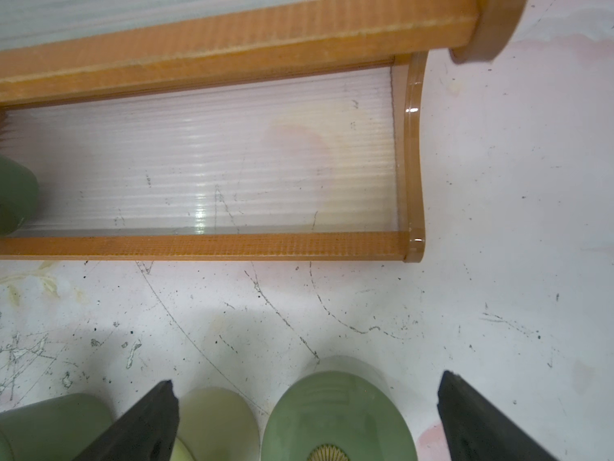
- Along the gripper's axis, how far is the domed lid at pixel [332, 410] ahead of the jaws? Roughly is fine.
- 1 inch
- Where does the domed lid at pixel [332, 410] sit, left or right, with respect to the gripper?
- Right
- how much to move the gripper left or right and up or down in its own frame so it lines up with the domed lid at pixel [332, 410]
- Right by 13 mm / down by 48 mm
